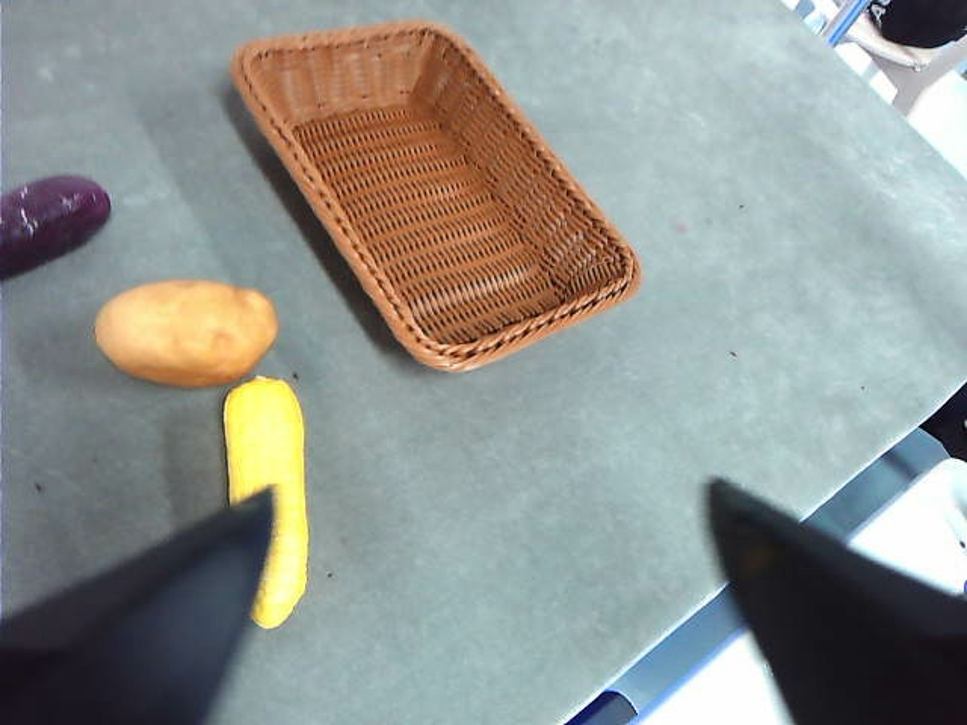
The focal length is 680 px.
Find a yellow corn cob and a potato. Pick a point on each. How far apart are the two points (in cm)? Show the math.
Yellow corn cob: at (263, 414), depth ≈ 37.6 cm
Potato: at (189, 333), depth ≈ 37.2 cm
Gap across the image ≈ 5.9 cm
Depth gap = 37.6 − 37.2 = 0.4 cm
Total distance = √(gap across the image² + depth gap²) = √(5.9² + 0.4²) = 5.9 cm
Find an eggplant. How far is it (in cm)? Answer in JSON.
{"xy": [52, 215], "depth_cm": 40.9}
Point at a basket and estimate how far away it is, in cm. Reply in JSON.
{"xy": [464, 227], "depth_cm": 54.0}
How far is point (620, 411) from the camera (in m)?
0.500
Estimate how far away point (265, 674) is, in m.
0.349
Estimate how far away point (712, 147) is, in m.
0.706
